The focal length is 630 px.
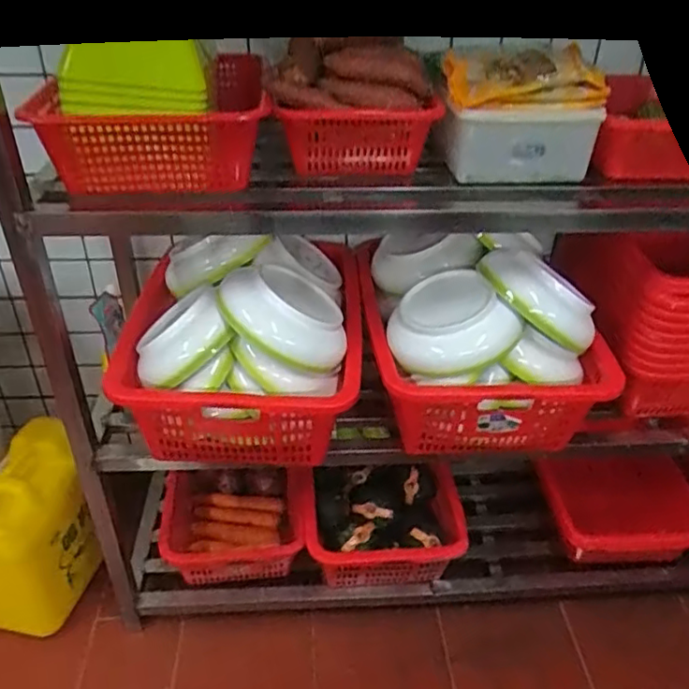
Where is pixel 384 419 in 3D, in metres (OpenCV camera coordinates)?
(0.081, 0.153, 1.271)

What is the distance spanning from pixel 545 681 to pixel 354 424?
0.724 meters

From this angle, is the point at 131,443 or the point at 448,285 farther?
the point at 131,443

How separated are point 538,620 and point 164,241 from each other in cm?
121.3

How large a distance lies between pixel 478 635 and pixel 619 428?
60.6 cm

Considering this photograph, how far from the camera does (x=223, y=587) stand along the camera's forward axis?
1.424 meters

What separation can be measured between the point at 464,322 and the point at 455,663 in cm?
85.9

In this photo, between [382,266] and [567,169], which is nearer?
[567,169]

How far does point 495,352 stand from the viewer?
103.4cm

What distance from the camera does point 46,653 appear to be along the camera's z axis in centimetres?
146.0

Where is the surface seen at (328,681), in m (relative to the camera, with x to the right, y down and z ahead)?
(-0.035, 0.714, 1.328)

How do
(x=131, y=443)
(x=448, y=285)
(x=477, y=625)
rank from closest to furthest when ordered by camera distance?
(x=448, y=285) → (x=131, y=443) → (x=477, y=625)

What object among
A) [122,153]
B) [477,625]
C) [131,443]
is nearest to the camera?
[122,153]

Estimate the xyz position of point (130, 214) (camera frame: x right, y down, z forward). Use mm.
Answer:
(-300, -182, 879)

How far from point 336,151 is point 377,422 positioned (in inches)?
22.15

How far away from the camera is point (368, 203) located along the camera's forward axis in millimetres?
934

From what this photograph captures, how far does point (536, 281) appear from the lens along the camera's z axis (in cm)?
105.5

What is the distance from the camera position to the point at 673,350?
1.116m

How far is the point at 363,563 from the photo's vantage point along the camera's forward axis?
1.370 metres

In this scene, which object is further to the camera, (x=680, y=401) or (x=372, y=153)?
(x=680, y=401)

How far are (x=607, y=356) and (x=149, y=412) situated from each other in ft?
2.546

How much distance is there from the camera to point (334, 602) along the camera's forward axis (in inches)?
56.50

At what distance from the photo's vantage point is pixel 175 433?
1071 millimetres
